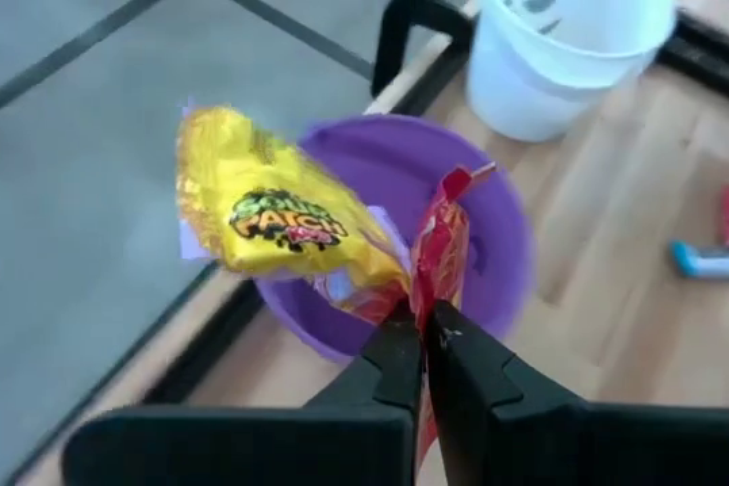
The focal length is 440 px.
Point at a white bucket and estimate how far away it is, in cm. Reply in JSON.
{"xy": [559, 46], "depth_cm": 30.0}
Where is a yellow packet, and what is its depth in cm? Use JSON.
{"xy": [281, 222], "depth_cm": 9.7}
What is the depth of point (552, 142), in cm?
41.2
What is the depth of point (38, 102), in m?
1.351
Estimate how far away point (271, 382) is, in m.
0.294
